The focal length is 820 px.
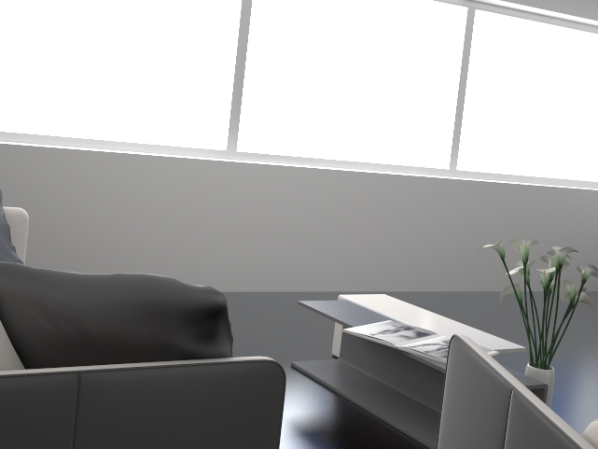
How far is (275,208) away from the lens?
559 centimetres

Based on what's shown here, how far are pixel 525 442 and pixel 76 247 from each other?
3725mm

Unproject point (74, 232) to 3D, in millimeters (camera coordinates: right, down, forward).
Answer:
(-1361, 52, 4917)

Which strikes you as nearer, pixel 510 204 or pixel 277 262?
pixel 277 262

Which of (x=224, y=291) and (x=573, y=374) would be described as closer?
(x=573, y=374)

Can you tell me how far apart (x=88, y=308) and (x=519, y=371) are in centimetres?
322

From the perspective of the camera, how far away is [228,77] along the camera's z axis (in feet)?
18.3

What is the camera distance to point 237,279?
18.1 feet

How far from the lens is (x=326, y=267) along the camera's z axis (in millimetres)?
5868

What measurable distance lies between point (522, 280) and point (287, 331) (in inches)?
114

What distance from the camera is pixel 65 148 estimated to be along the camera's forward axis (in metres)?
4.81

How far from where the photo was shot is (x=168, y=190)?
5179mm

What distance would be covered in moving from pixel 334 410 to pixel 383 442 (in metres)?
0.34

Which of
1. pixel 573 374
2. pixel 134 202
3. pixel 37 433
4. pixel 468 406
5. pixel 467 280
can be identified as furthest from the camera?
pixel 467 280

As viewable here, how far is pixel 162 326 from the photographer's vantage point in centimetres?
167

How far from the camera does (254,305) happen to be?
520 cm

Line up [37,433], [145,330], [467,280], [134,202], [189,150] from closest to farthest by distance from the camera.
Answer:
[37,433] < [145,330] < [134,202] < [189,150] < [467,280]

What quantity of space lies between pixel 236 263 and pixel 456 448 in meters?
3.52

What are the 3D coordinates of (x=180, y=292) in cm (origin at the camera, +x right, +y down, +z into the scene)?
(-24, 14, 164)

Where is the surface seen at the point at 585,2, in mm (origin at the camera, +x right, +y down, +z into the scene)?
(2332, -1813, 6728)

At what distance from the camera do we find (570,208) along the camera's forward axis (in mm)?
6997

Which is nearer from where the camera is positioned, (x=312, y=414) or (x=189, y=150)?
(x=312, y=414)

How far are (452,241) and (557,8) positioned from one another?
2056mm
